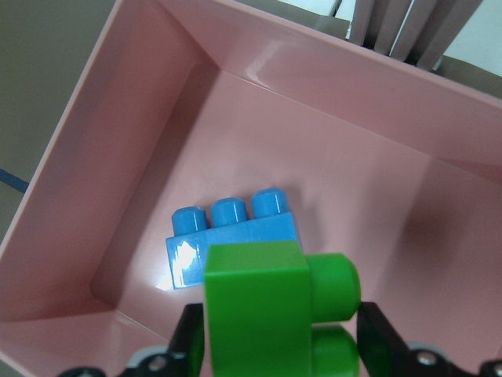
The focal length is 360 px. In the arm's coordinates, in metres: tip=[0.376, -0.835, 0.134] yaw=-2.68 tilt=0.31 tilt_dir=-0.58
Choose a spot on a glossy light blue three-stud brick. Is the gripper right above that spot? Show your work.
Glossy light blue three-stud brick: at (272, 224)
Spot straight below the gripper: (279, 319)
Error right in the image ≈ -0.011 m
Error up in the image ≈ 0.047 m
Image right, in the arm's axes = (cos(yaw), sin(yaw)) = (cos(-2.68), sin(-2.68)) = (-0.895, -0.445)
Image up, in the arm's axes = (-sin(yaw), cos(yaw)) = (0.445, -0.895)
Move = error right * image right + error up * image up = -0.011 * (-0.895, -0.445) + 0.047 * (0.445, -0.895) = (0.031, -0.037) m
Goal = tip + move = (0.376, -0.835) + (0.031, -0.037) = (0.407, -0.872) m
Distance to move = sqrt(0.031^2 + (-0.037)^2) = 0.048 m
Lined up (within 0.02 m)? 0.048 >= 0.02, so no
